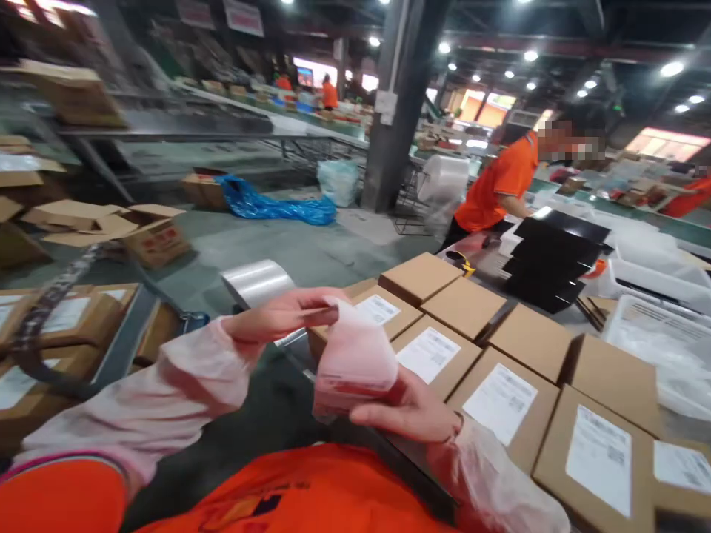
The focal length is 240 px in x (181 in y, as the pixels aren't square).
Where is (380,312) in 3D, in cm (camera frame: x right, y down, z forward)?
(5.4, 12.7, 47.9)

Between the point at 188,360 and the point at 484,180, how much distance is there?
4.585 ft

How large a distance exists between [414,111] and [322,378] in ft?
8.573

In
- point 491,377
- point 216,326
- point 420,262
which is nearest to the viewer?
point 216,326

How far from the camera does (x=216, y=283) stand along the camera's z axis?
5.298 feet

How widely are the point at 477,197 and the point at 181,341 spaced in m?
1.363

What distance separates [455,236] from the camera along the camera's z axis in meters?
1.495

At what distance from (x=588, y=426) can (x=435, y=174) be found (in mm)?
1956

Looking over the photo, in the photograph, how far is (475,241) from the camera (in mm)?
1206

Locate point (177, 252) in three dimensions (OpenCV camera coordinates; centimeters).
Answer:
(-132.5, -13.8, 198.4)

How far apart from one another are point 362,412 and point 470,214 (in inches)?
52.28

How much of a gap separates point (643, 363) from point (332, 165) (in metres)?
3.073

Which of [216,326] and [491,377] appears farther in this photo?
[491,377]

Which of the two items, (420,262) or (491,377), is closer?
(491,377)

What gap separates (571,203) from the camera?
1.410 meters

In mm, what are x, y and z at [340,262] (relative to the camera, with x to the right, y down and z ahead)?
(-111, -43, 2044)

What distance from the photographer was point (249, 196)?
2.694 meters

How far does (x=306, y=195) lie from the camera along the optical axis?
3.574 metres

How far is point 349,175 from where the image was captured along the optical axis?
2737mm

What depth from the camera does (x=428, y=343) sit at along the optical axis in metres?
0.426

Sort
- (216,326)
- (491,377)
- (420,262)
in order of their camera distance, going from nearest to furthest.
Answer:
1. (216,326)
2. (491,377)
3. (420,262)

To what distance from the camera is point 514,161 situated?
970 millimetres
